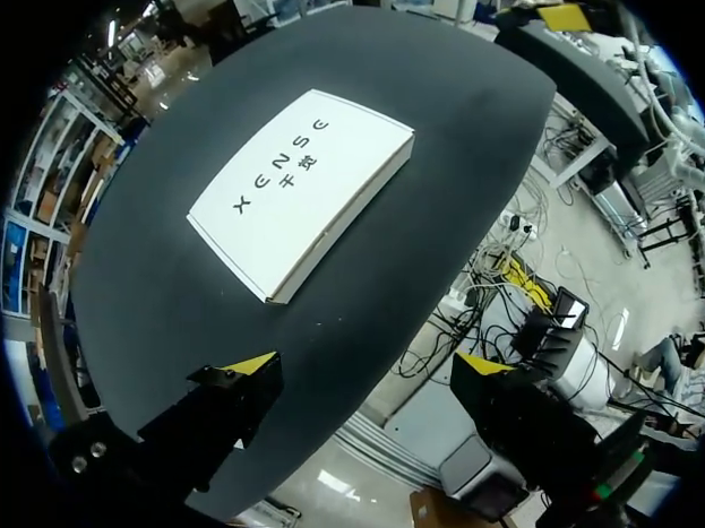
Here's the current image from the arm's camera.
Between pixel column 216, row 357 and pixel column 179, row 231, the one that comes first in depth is pixel column 216, row 357.
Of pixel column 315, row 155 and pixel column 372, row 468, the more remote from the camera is pixel column 372, row 468.
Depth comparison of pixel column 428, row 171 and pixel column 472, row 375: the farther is pixel column 428, row 171.
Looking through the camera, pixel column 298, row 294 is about 21.4 centimeters away.
